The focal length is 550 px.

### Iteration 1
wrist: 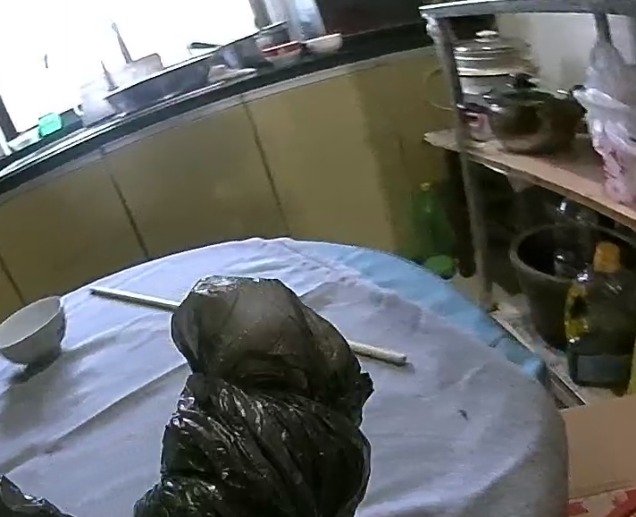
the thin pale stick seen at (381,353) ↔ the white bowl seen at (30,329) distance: 47.7 centimetres
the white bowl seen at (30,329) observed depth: 67.0 centimetres

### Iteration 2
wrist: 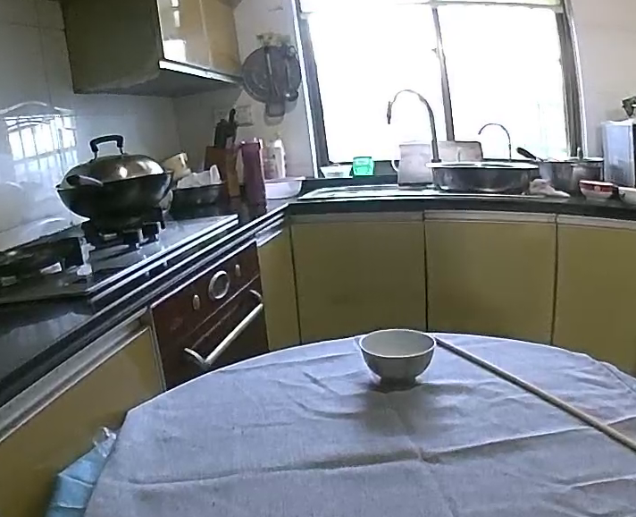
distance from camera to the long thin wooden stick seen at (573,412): 68.1 centimetres
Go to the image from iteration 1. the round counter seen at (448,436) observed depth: 38.4 centimetres
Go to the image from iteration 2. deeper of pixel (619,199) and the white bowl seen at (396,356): pixel (619,199)
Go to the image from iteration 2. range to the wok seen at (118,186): 124.6 centimetres
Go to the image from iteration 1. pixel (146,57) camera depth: 195.3 centimetres
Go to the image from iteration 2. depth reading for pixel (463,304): 170.5 centimetres
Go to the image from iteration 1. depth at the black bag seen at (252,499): 10.3 centimetres
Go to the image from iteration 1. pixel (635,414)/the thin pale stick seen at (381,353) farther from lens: pixel (635,414)
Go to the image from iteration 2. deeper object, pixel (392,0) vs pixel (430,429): pixel (392,0)
